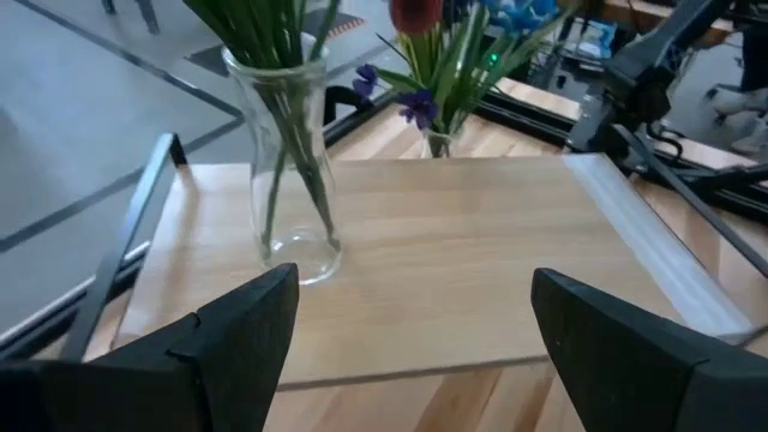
how much do i slide the jaws over and up or down so they're lined up on the vase at pixel x=281, y=91
(in m) Answer: left by 0.057, then up by 0.050
After a 0.03 metres push forward along its pointing axis, is the end effector still shy of the vase at pixel x=281, y=91? Answer yes or no. Answer: yes
